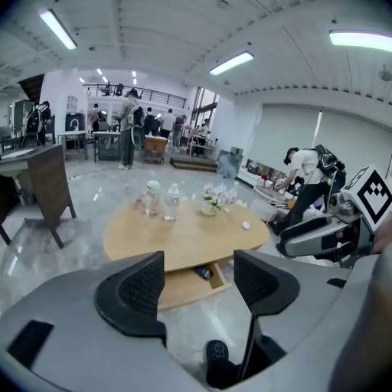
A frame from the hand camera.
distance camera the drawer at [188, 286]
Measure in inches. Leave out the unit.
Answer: 16.6
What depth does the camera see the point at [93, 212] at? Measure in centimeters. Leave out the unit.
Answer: 106.4
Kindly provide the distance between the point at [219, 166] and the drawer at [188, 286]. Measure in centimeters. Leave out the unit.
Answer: 354.4
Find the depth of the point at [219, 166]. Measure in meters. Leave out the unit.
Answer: 3.620
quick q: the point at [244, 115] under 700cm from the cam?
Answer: Yes.
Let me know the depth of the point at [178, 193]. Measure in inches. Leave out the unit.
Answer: 22.3
